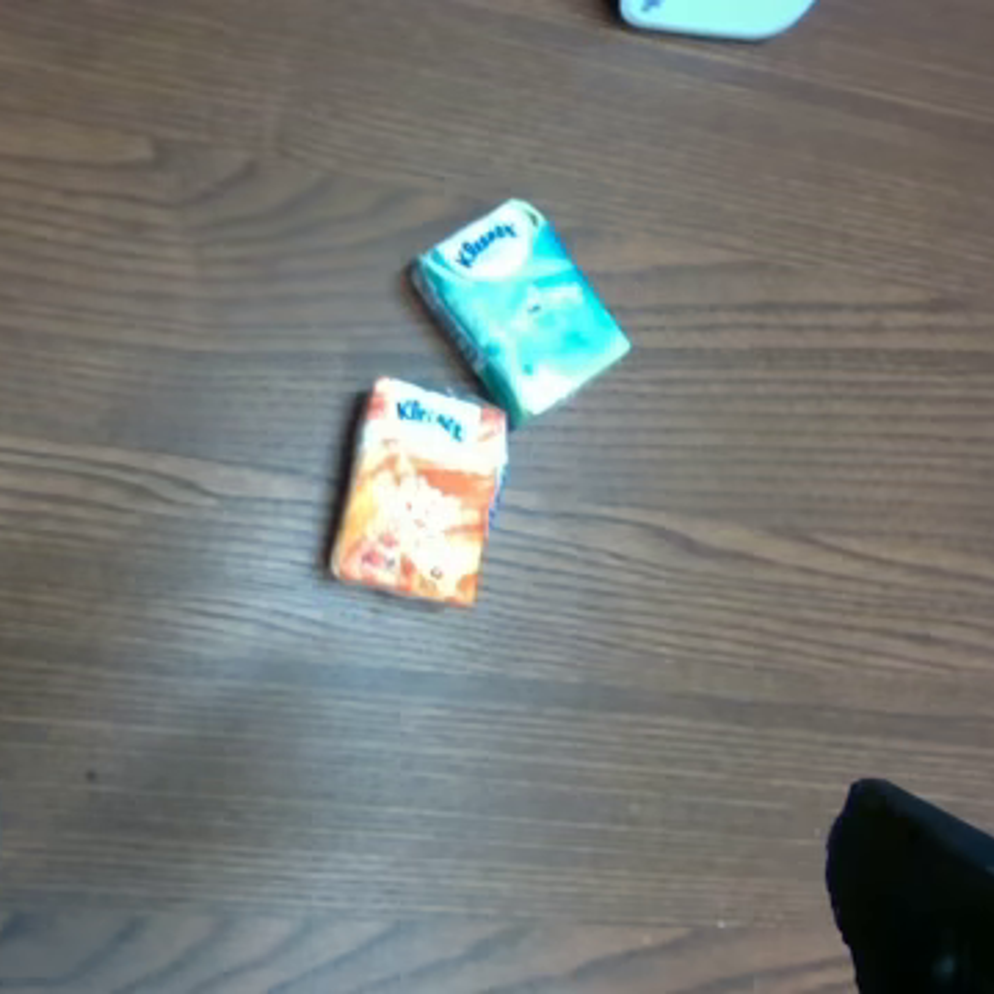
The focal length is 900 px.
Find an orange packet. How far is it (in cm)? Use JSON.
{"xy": [429, 468], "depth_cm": 31.9}
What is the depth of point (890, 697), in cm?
38.4
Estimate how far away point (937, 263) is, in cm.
41.8
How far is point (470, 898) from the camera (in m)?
0.334
